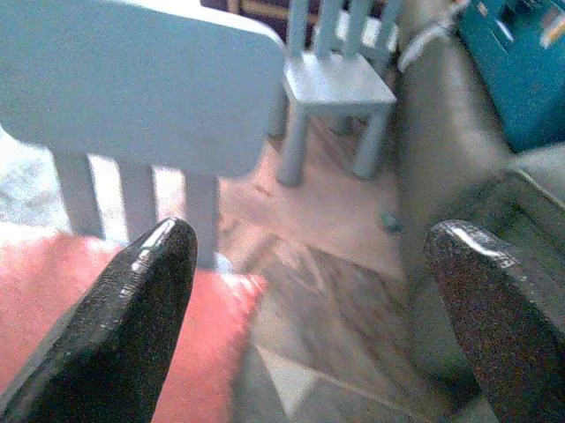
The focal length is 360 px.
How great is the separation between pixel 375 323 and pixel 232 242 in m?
0.41

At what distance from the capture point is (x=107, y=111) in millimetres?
404

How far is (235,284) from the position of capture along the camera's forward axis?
0.47m

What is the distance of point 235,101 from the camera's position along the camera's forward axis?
14.63 inches

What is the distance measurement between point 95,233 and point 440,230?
543 millimetres

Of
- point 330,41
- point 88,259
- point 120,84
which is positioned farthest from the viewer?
point 330,41

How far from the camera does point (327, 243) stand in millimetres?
973

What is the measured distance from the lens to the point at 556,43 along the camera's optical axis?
0.51 m

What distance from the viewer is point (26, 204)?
0.97 meters

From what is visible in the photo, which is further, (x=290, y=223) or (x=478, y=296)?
(x=290, y=223)

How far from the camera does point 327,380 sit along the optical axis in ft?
2.51

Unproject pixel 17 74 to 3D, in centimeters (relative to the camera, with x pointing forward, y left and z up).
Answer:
(39.3, 28.8, 15.2)

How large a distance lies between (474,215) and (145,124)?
1.612ft

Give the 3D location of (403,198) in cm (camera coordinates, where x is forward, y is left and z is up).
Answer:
(89.9, -31.5, 3.2)

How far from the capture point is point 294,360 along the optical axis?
781 millimetres

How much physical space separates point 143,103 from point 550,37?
0.59 m

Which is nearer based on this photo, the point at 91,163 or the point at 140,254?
the point at 140,254

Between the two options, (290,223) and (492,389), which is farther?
(290,223)

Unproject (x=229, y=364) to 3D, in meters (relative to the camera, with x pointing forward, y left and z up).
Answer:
(0.385, 0.054, -0.166)

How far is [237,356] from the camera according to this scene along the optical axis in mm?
396

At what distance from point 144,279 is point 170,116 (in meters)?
0.36

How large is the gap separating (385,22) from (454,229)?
121.1 centimetres

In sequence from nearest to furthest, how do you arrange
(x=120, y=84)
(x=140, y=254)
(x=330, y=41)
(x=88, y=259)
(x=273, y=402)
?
(x=140, y=254)
(x=120, y=84)
(x=88, y=259)
(x=273, y=402)
(x=330, y=41)
